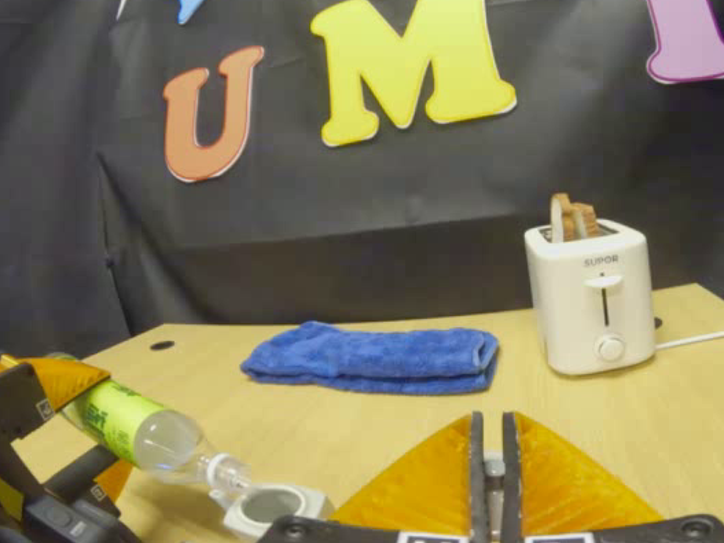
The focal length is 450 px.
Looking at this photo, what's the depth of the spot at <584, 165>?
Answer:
About 0.559 m.
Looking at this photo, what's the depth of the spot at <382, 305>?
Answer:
About 0.761 m.
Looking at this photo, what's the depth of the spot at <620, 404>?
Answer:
About 0.341 m.
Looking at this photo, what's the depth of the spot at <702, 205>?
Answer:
About 0.495 m.
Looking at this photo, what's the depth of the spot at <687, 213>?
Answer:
About 0.513 m.
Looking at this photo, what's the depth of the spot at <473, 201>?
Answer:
About 0.647 m.
